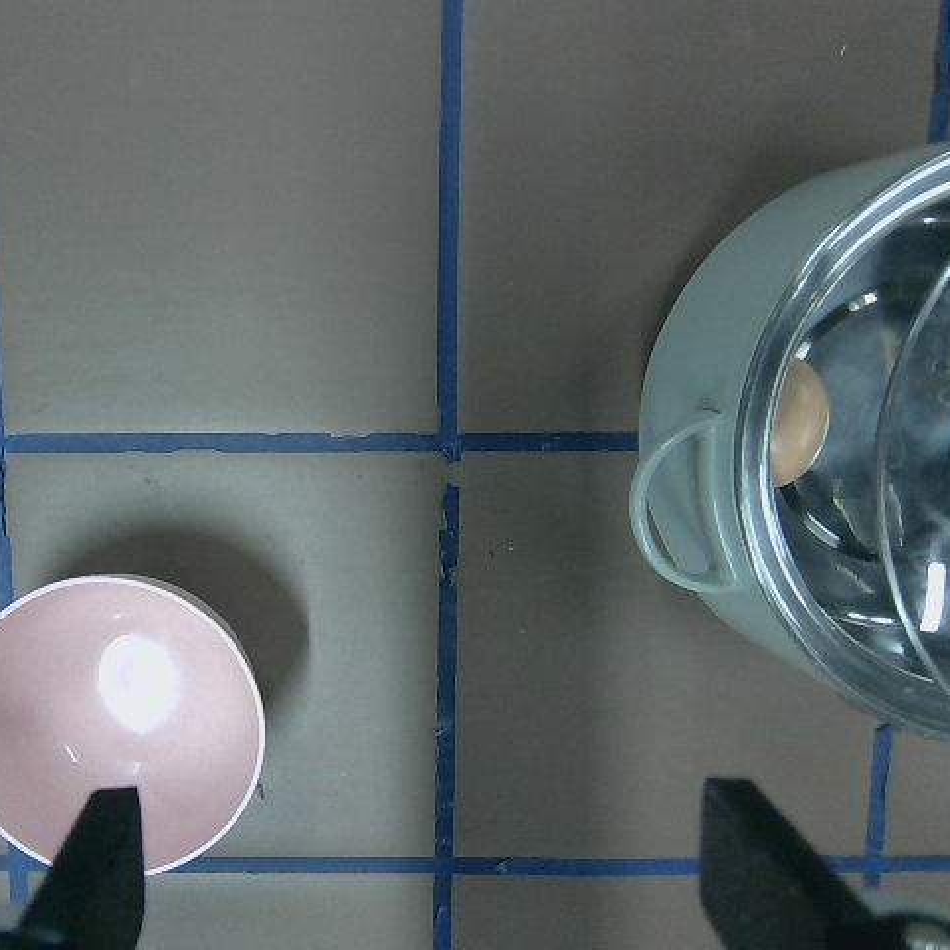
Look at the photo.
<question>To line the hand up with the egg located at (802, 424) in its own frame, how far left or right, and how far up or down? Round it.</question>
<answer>Shift 19 cm to the right and 5 cm up.</answer>
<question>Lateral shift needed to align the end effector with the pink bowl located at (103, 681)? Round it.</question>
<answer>About 14 cm to the left, I think.</answer>
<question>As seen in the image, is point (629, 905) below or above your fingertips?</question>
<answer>In the image, point (629, 905) is below the fingertips.</answer>
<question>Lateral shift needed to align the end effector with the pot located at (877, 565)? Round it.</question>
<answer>About 24 cm to the right, I think.</answer>
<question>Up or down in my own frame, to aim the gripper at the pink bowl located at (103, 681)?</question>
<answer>You'd move down.</answer>
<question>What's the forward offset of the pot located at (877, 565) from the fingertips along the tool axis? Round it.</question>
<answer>Approximately 28 cm.</answer>
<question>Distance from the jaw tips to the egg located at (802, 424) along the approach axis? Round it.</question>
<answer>25 cm ahead.</answer>
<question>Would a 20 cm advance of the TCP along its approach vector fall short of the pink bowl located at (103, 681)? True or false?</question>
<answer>True</answer>
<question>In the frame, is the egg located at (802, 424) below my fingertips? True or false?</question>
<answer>False.</answer>
